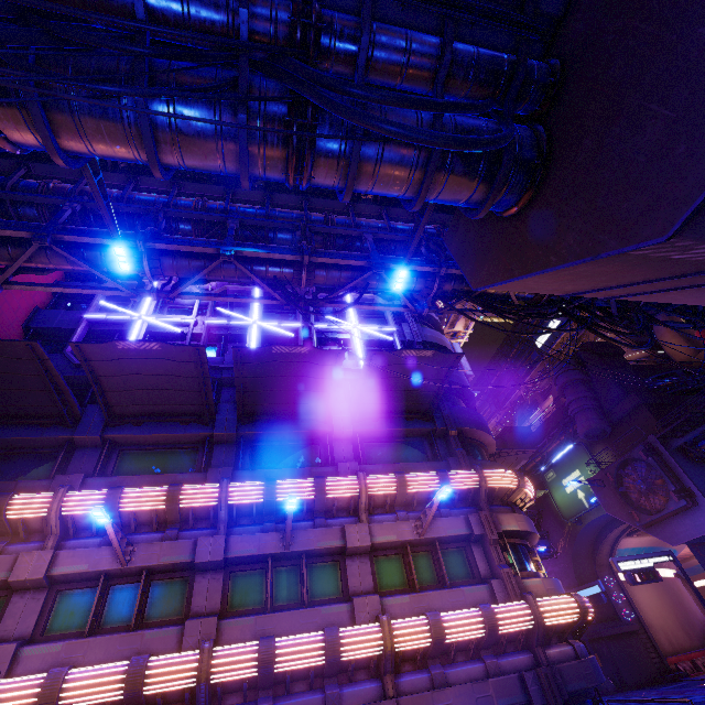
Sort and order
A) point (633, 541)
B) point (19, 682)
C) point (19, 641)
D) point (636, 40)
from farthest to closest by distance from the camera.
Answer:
point (633, 541), point (19, 641), point (19, 682), point (636, 40)

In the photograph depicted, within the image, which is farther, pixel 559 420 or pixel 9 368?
pixel 559 420

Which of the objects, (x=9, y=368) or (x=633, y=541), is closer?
(x=9, y=368)

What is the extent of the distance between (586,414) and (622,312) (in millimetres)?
21305

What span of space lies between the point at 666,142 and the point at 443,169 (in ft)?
11.1

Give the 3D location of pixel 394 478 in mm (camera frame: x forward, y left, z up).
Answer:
(14086, -1695, -5040)

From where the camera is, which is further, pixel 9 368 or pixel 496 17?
pixel 9 368

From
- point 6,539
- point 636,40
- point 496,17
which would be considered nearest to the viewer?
point 636,40

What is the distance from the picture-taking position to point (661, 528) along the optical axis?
79.6ft

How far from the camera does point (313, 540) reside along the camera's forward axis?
12.5 m

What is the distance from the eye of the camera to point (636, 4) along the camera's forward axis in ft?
18.0

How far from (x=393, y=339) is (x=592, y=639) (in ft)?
125

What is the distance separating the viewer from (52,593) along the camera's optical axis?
10648 mm

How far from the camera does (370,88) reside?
5.23 meters

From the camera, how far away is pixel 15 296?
16.1 m

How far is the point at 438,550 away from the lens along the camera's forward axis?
13148mm

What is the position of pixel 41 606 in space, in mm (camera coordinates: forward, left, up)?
(10312, 9104, -7428)

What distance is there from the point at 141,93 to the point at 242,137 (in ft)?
5.67

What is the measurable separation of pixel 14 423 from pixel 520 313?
20362 millimetres

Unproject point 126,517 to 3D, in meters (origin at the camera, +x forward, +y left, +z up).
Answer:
(11.96, 7.68, -5.59)

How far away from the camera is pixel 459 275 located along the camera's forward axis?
1371 cm

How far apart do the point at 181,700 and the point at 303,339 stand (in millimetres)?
14438

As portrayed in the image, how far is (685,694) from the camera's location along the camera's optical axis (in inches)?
959
